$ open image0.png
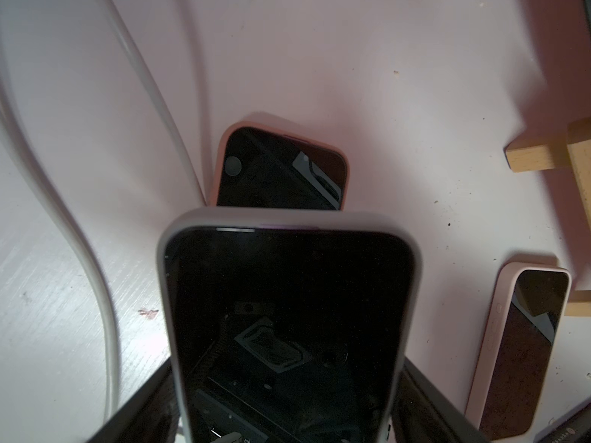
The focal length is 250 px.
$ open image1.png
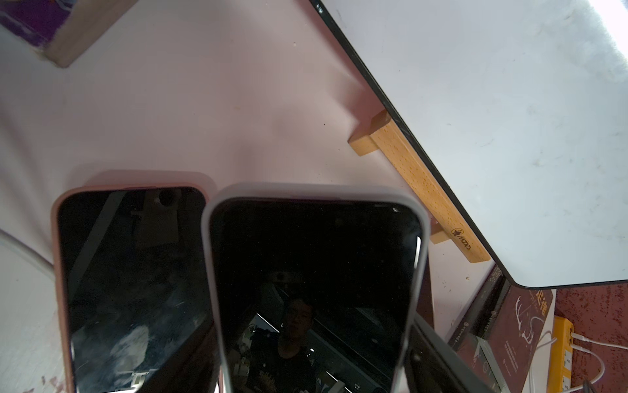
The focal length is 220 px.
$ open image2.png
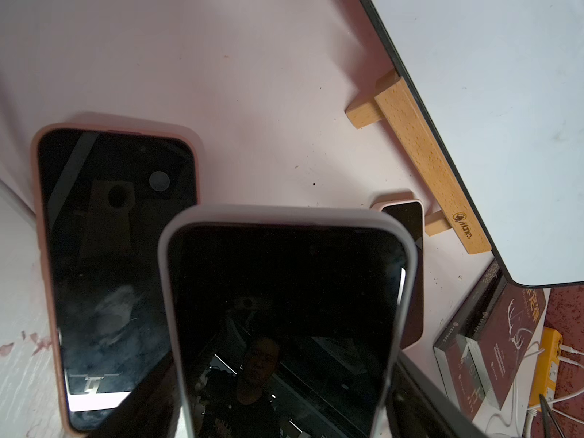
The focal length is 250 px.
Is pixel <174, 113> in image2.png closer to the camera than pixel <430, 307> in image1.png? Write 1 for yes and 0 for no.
1

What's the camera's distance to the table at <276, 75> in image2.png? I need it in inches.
7.3 inches

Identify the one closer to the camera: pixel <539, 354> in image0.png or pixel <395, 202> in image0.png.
pixel <395, 202> in image0.png

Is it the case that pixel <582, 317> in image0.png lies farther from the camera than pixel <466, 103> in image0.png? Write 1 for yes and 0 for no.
1

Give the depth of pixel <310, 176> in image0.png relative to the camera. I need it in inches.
5.5 inches

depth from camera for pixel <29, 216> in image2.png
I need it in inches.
4.7 inches

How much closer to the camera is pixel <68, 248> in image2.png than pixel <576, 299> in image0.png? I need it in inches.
5.0 inches

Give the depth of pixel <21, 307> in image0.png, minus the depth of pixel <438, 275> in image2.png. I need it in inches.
-8.1 inches

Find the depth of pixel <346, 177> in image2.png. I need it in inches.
9.0 inches

